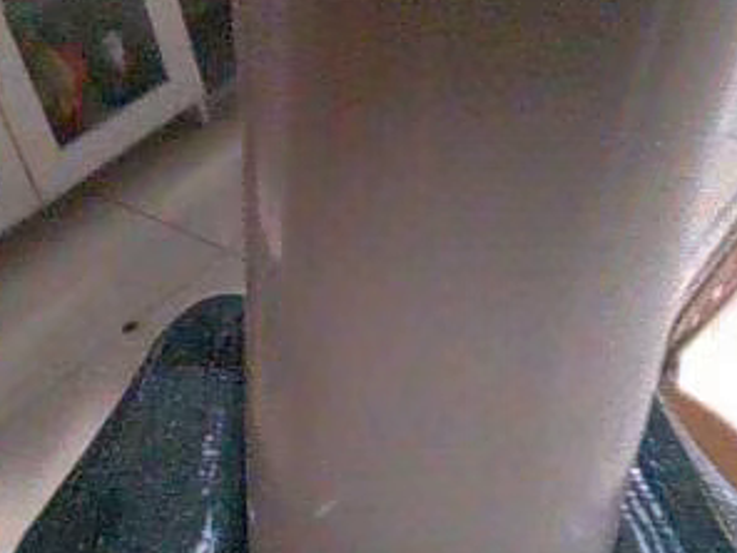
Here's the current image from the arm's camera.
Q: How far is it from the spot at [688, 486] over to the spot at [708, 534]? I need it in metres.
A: 0.003
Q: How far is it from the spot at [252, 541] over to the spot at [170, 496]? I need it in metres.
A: 0.006
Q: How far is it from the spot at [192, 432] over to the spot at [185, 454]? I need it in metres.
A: 0.002
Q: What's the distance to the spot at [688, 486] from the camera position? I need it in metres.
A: 0.066
